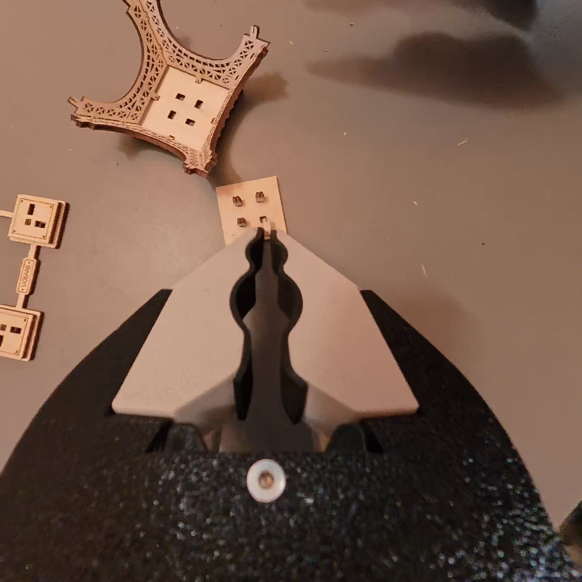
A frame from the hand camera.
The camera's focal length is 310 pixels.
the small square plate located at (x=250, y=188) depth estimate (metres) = 0.158
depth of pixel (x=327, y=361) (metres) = 0.077
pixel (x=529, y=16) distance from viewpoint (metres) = 0.163
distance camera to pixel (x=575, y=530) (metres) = 0.178
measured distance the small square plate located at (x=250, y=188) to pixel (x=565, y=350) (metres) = 0.171
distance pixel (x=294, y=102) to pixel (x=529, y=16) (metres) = 0.131
